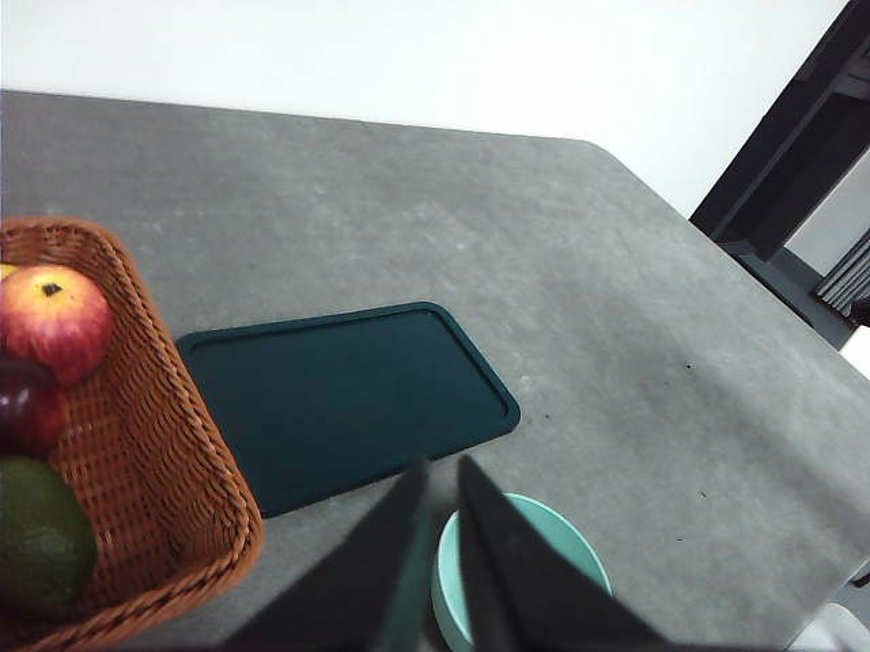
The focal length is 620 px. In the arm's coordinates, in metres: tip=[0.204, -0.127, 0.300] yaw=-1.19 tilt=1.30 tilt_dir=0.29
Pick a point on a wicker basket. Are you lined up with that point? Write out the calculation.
Wicker basket: at (146, 462)
Spot straight below the gripper: below the picture
Error right in the picture ≈ -0.110 m
Error up in the picture ≈ 0.171 m
Picture right, in the arm's axes = (cos(yaw), sin(yaw)) = (cos(-1.19), sin(-1.19)) = (0.372, -0.928)
Picture up, in the arm's axes = (-sin(yaw), cos(yaw)) = (0.928, 0.372)
Move = error right · picture right + error up · picture up = -0.110 · (0.372, -0.928) + 0.171 · (0.928, 0.372) = (0.118, 0.166) m
Target = tip + move = (0.204, -0.127) + (0.118, 0.166) = (0.322, 0.039) m
Length of the move = √(0.118² + 0.166²) = 0.204 m
Lined up (within 0.02 m)? 0.204 ≥ 0.02, so no
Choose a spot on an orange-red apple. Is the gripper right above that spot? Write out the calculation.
Orange-red apple: at (56, 315)
Spot straight below the gripper: below the picture
Error right in the picture ≈ -0.179 m
Error up in the picture ≈ 0.213 m
Picture right, in the arm's axes = (cos(yaw), sin(yaw)) = (cos(-1.19), sin(-1.19)) = (0.372, -0.928)
Picture up, in the arm's axes = (-sin(yaw), cos(yaw)) = (0.928, 0.372)
Move = error right · picture right + error up · picture up = -0.179 · (0.372, -0.928) + 0.213 · (0.928, 0.372) = (0.131, 0.245) m
Target = tip + move = (0.204, -0.127) + (0.131, 0.245) = (0.335, 0.118) m
Length of the move = √(0.131² + 0.245²) = 0.278 m
Lined up (within 0.02 m)? 0.278 ≥ 0.02, so no
